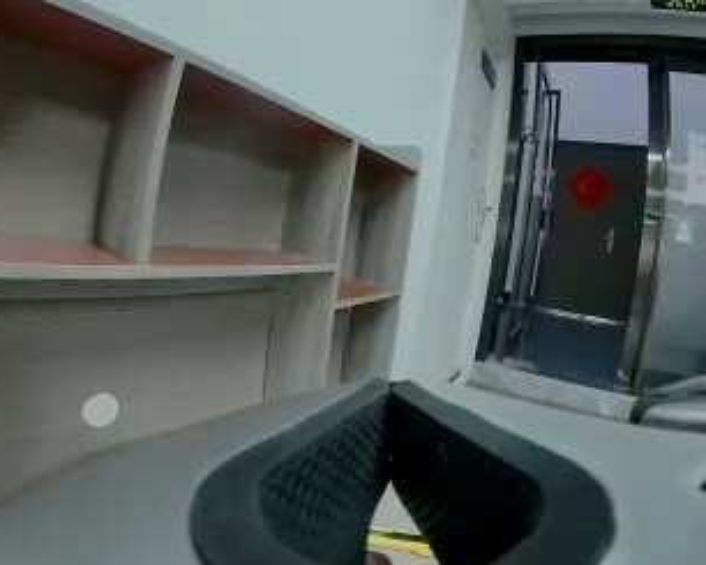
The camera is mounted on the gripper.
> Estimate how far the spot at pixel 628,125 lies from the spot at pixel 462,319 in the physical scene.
My estimate is 171.4 centimeters.
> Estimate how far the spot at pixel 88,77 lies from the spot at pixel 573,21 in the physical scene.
My estimate is 259.8 centimeters.
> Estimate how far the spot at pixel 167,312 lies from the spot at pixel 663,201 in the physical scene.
My estimate is 255.5 centimeters.
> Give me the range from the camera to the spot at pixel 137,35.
About 23.5 centimeters.
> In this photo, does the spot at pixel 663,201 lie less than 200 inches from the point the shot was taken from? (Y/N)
Y
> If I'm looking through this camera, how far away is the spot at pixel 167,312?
About 47.8 centimeters from the camera.
